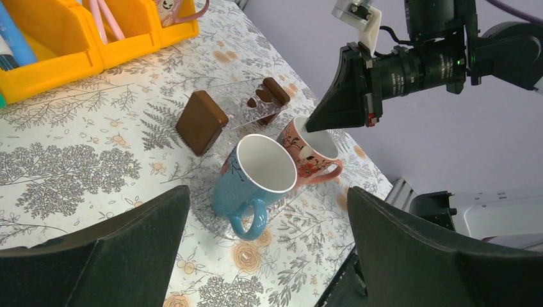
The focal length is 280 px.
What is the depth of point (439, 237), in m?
0.08
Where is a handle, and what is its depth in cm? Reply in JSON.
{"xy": [250, 236], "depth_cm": 28.7}
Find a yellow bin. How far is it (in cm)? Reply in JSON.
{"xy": [50, 20], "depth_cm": 33.7}
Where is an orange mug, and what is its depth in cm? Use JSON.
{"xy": [310, 148], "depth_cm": 35.4}
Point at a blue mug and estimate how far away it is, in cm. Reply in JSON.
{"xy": [244, 201], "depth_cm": 31.0}
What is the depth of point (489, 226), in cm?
39.7
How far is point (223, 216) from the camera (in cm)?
35.6
